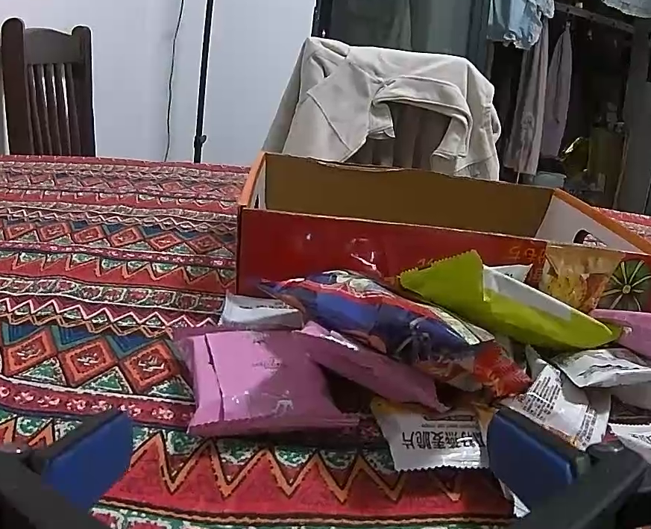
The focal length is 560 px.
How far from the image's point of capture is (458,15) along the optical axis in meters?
2.085

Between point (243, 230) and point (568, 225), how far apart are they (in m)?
0.361

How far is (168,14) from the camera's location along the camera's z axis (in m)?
1.689

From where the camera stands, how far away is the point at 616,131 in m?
3.710

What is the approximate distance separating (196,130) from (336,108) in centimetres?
78.8

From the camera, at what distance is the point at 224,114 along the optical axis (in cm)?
193.2

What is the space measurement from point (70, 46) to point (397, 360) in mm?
1144

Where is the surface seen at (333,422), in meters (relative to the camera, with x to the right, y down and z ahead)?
(0.004, 0.071, 0.246)

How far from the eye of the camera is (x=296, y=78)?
4.345 ft

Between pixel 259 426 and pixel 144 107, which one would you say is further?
pixel 144 107

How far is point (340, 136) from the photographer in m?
1.313

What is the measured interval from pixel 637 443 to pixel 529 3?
9.013 ft

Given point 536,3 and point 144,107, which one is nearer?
point 144,107

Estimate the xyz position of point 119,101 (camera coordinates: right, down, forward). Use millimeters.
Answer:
(-580, -464, 1462)

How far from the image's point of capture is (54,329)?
310 mm

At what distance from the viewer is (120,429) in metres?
0.122

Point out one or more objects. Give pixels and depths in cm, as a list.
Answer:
- worktop (18, 303): 33.8 cm

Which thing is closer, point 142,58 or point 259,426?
point 259,426
